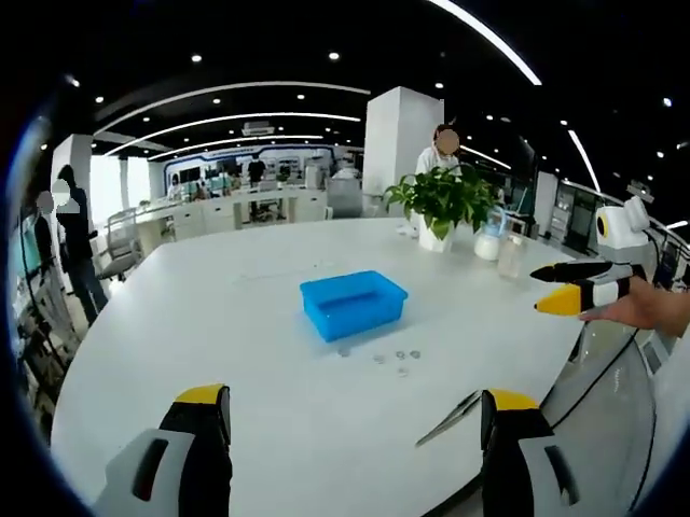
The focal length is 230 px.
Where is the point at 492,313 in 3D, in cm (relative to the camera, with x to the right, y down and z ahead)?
(28.7, 8.0, 41.2)

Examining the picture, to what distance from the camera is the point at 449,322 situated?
393mm

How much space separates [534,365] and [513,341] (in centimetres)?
6.6

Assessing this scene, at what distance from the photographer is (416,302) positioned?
1.476 ft

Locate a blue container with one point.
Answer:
[353, 302]

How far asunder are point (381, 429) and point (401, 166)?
8.066 feet

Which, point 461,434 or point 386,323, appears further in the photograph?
point 386,323

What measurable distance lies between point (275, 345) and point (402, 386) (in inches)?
8.04

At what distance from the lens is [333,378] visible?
28.9 centimetres

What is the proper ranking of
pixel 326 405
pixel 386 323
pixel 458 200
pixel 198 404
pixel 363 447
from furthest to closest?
pixel 458 200, pixel 386 323, pixel 326 405, pixel 363 447, pixel 198 404

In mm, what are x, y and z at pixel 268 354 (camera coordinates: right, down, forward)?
(-133, 122, 319)

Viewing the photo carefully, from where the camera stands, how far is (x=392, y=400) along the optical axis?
0.848 ft

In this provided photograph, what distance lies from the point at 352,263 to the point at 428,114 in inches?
97.13

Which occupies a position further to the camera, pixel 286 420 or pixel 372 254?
pixel 372 254

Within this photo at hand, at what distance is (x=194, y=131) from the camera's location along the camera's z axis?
2.973 m

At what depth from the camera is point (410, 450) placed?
0.193 metres

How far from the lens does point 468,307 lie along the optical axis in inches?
17.01

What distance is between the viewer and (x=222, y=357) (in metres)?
0.303
